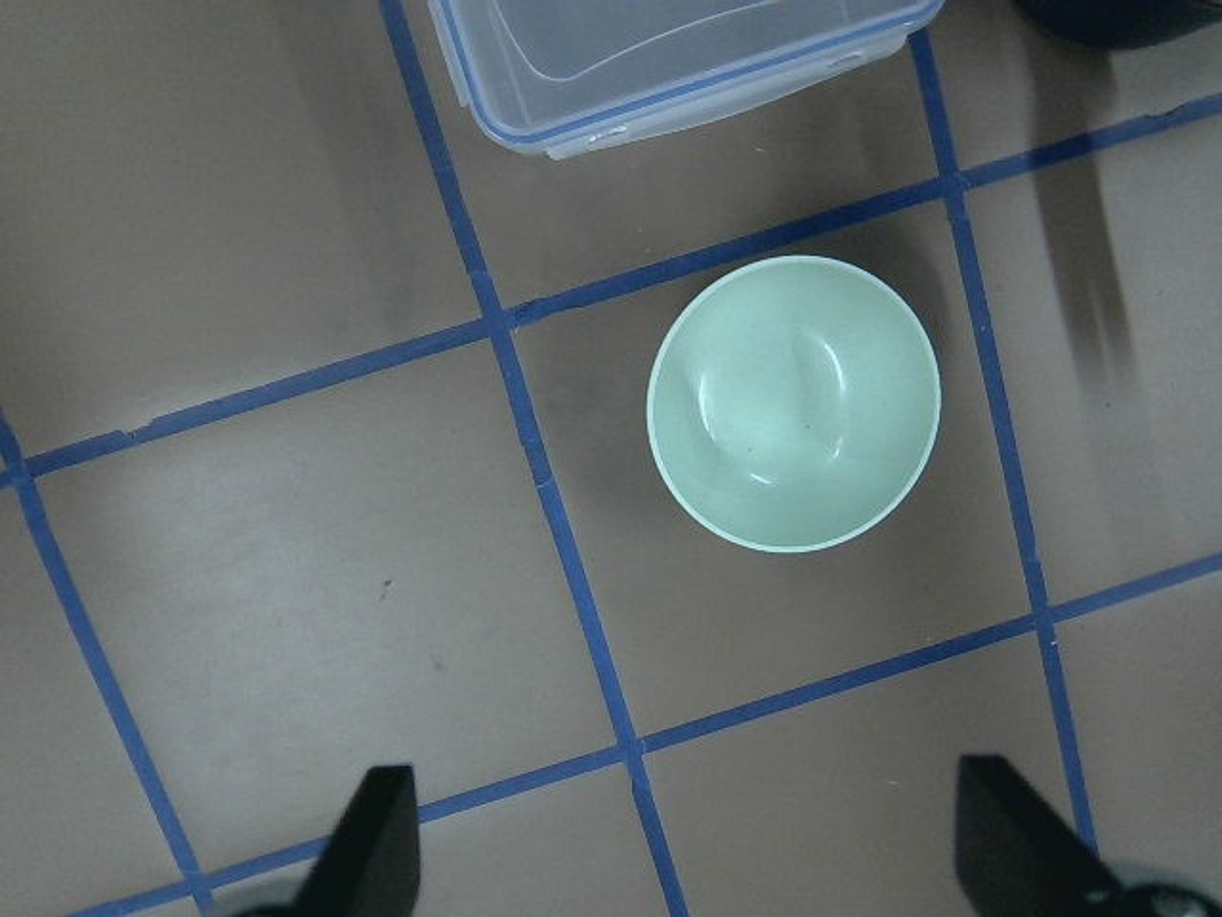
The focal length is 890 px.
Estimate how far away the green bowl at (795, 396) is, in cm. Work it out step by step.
Physical span ≈ 13.5 cm
Opposite edges: (794, 256), (794, 551)
Span in pixels = 551 − 256 = 295 px
Depth = focal length × physical span / span in pixels = 890 × 13.5 / 295 = 40.7 cm
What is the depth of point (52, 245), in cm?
41.7
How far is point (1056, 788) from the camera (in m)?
0.508
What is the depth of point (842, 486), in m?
0.438
